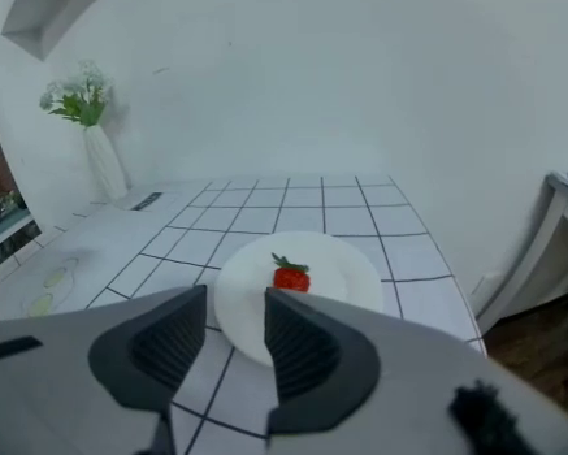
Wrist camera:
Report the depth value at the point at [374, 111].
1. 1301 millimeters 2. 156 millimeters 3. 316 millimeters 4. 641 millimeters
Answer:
3. 316 millimeters
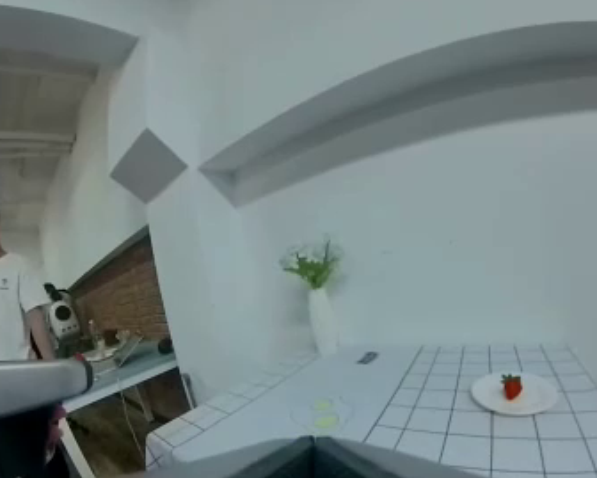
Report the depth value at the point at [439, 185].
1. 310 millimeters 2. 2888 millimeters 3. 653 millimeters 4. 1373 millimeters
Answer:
3. 653 millimeters
